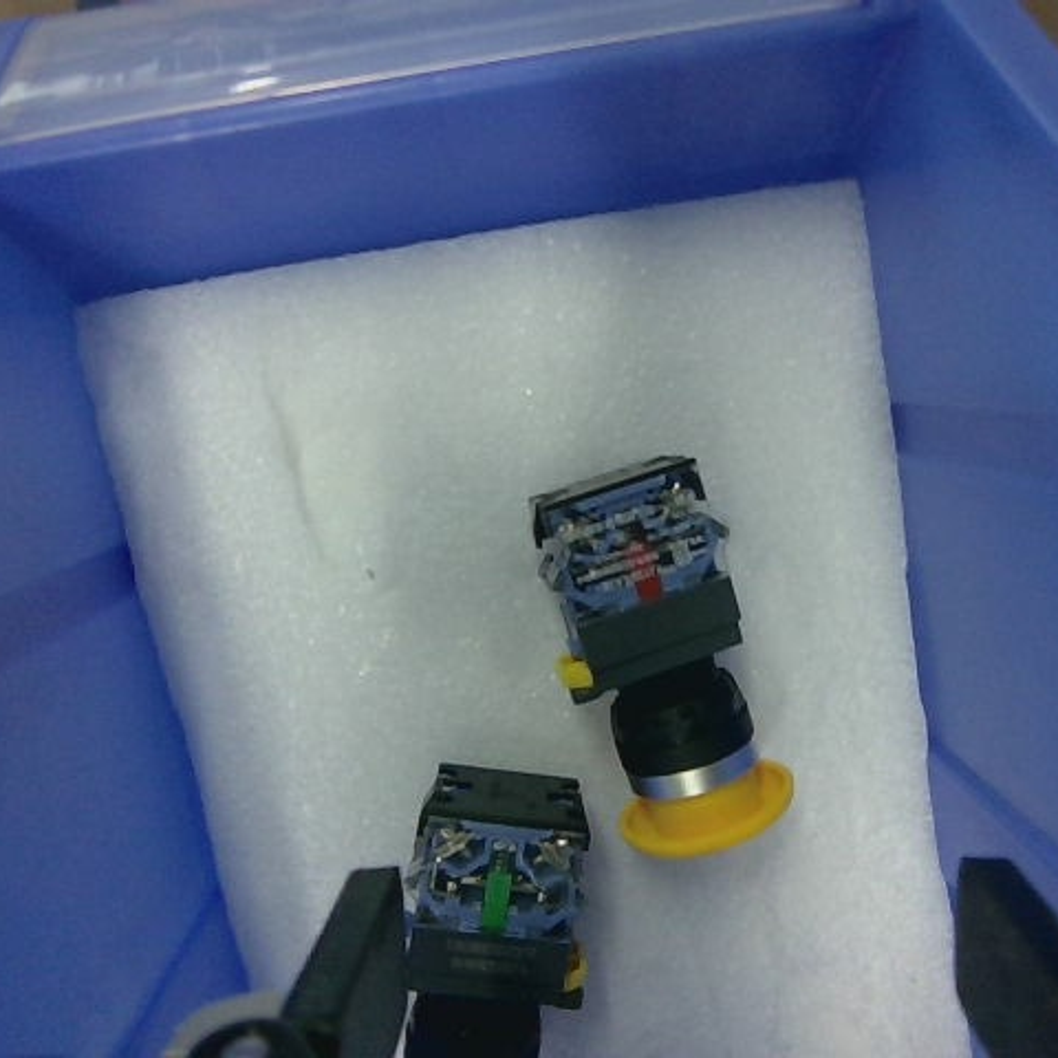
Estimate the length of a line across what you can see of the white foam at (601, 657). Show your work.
True size: about 17.1 cm
Opposite edges: (181, 714), (906, 617)
Size in the image = sqrt((906 - 181)^2 + (714 - 617)^2) = 731 px
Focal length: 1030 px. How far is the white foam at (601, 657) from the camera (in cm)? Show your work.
Distance = focal length * true size / size in the image = 1030 * 17.1 / 731 = 24.1 cm
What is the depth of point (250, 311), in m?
0.228
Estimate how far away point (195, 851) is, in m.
0.235
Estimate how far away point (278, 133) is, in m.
0.188
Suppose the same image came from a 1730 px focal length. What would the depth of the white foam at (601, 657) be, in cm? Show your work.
Distance = focal length * true size / size in the image = 1730 * 17.1 / 731 = 40.5 cm
